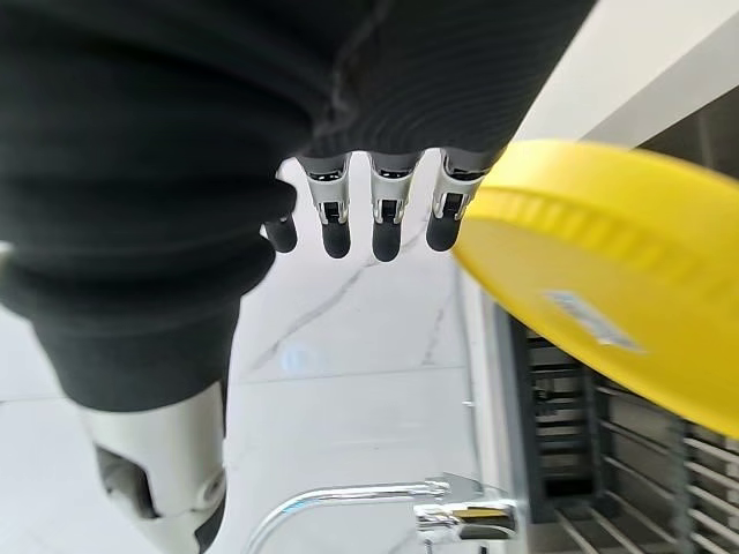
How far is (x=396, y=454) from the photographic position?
0.493m

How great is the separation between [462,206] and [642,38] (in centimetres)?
12.1

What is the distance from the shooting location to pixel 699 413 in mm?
197

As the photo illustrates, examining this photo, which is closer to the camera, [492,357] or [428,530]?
[428,530]

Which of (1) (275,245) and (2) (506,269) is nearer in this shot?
(1) (275,245)

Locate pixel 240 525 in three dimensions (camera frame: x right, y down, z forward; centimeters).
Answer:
(-15.8, 32.2, 51.3)

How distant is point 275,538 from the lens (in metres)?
0.510

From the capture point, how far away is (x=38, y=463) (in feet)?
1.739

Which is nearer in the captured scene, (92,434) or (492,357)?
(92,434)

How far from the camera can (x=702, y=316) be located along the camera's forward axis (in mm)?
127

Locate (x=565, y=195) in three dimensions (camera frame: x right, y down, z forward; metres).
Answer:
(0.077, -0.037, 0.131)

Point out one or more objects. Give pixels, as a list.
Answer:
- plate (601,277)

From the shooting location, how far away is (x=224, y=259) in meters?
0.058

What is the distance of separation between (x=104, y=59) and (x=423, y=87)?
50 mm

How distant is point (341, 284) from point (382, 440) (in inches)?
8.64

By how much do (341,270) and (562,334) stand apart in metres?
0.300

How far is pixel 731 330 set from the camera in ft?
0.402

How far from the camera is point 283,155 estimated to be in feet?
0.199
